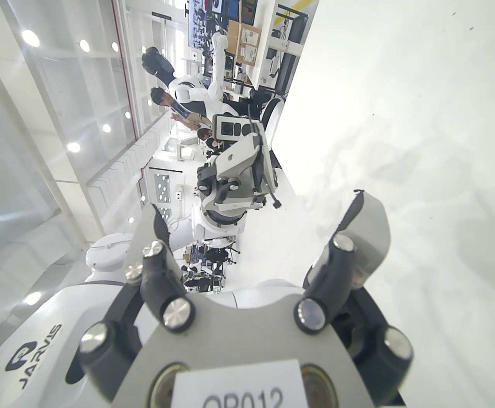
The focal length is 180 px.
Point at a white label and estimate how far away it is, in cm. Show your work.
Pixel: (265, 384)
Endpoints: (174, 383), (302, 383)
Size in the image = 302 - 174 = 128 px
Actual size ≈ 3.3 cm
Distance = focal length × actual size / size in the image = 180 × 3.3 / 128 = 4.6 cm
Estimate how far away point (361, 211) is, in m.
0.09
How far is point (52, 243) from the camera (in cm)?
345.4
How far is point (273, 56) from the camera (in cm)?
237.4
